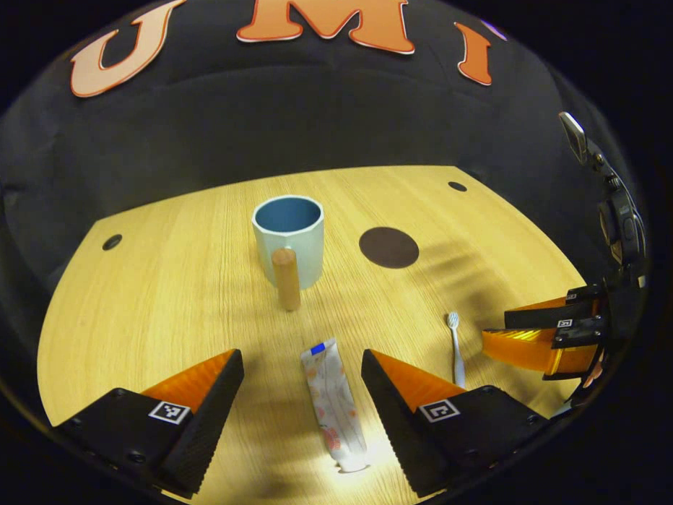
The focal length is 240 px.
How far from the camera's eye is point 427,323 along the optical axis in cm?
22.4

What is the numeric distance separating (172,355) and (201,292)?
9.3 centimetres

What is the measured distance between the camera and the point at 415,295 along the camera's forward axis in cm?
25.1

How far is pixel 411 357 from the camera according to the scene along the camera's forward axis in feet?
0.64

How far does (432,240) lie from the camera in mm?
328

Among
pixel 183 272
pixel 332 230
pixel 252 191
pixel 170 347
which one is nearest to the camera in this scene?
pixel 170 347

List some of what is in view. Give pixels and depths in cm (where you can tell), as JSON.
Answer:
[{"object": "dark round coaster", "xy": [388, 246], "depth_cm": 31.0}, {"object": "pale blue cup", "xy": [289, 238]}, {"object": "wooden desktop", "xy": [159, 295], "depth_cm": 21.9}, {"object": "white toothpaste tube", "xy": [333, 404]}, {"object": "black cloth wall", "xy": [296, 115], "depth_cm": 41.0}, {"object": "white toothbrush", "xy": [454, 347]}]

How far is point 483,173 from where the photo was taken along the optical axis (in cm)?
70.1

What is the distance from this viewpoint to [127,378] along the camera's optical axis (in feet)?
0.43

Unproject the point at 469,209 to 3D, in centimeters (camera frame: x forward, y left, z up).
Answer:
(41.7, -27.8, 9.9)

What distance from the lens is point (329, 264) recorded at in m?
0.28

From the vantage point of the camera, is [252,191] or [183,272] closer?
[183,272]

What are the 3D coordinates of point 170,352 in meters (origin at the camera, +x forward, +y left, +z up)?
(0.170, 0.166, -0.119)

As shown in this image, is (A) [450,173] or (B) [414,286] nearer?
(B) [414,286]

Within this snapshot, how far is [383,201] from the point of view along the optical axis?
1.348 feet

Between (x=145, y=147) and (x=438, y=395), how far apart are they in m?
0.62

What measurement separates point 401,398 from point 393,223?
308 millimetres

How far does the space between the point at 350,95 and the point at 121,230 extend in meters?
0.60
